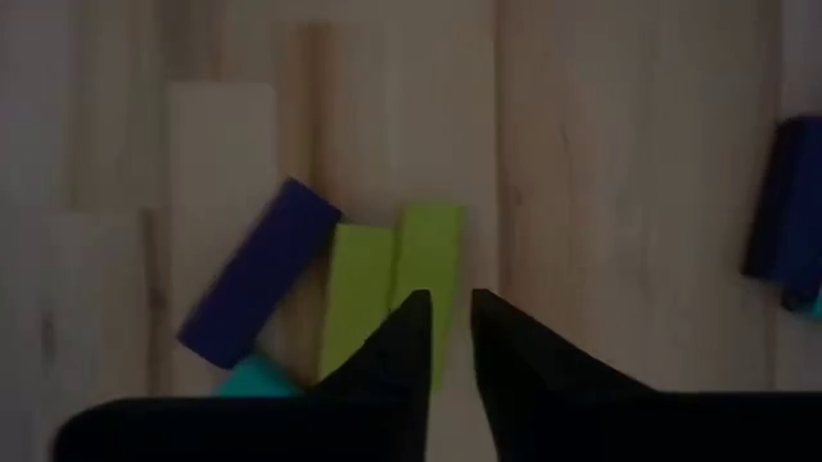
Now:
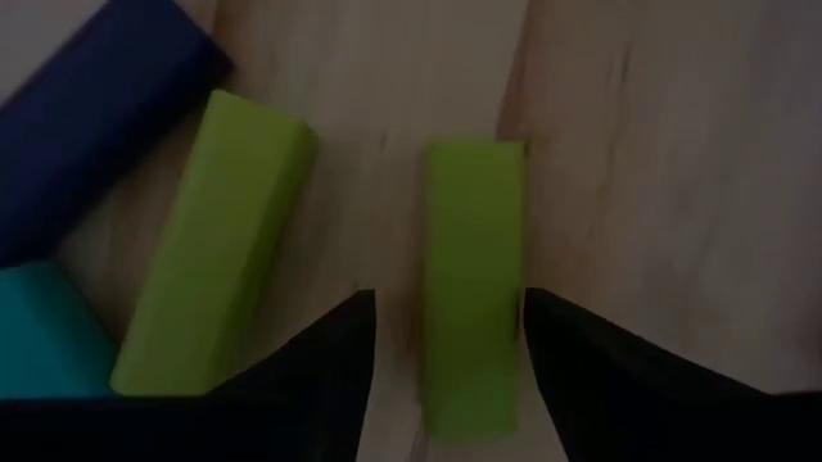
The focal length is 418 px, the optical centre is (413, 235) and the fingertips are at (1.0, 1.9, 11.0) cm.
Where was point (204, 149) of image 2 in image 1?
[341, 262]
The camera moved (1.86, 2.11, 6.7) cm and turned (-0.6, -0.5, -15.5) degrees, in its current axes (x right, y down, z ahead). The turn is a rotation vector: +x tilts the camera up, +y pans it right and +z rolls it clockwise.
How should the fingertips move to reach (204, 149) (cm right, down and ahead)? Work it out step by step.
Match in image 1: (341, 262)
Lens distortion: small
With the camera's turn undone = (341, 262) rotated by (0.6, 0.5, 15.5) degrees = (341, 238)
Parallax in x = 341 - 204 = 137 px
Pixels from centre = 341 - 413 = -72 px
Depth = (focal length * move right - pixels from centre * move ahead) / parallax = (418 * 1.86 - (-72) * 6.7) / 137 = (777.48 - (-482.4)) / 137 = 1259.88 / 137 = 9.2 cm
Right of the camera = (x - centre x) * depth / focal length = (204 - 413) * 9.2 / 418 = -4.6 cm
Down from the camera = (y - centre y) * depth / focal length = (149 - 235) * 9.2 / 418 = -1.9 cm
Offset = (right, down, depth) - fingertips = (-4.6, -1.9, 9.2) - (1.0, 1.9, 11.0) = (-5.6, -3.8, -1.8) cm
Between the fingers? no
